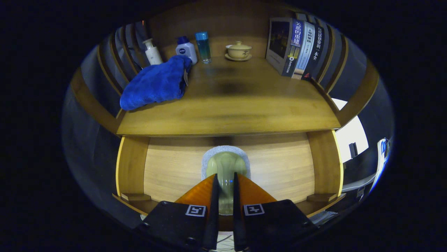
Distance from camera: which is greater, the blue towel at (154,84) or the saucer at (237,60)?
the saucer
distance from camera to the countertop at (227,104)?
about 19.4 centimeters
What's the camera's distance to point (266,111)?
about 18.0 centimeters
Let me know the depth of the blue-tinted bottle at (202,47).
about 25.6 centimeters
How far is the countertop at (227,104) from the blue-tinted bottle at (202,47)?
about 26.0 centimeters
